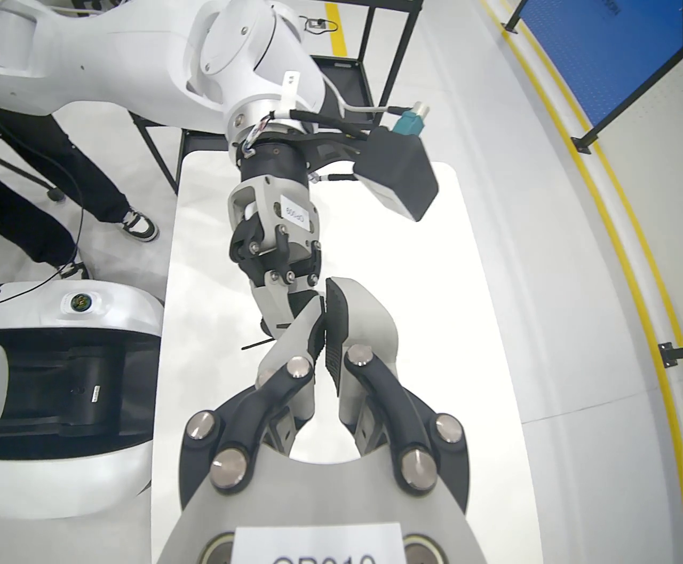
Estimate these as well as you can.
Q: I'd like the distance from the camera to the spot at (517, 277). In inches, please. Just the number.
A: 43.9
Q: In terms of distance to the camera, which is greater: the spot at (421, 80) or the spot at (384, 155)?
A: spot at (421, 80)
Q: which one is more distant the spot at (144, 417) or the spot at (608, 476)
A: spot at (608, 476)
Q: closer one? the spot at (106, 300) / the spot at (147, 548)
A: spot at (106, 300)
